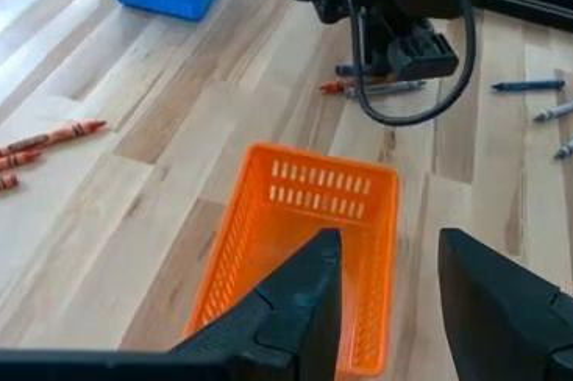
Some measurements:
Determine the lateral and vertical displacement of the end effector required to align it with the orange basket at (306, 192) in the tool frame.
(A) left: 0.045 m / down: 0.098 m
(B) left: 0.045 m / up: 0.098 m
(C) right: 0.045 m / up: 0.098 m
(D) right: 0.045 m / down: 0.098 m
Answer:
A
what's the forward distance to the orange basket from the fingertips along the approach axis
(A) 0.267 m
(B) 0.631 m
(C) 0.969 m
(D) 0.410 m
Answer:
A
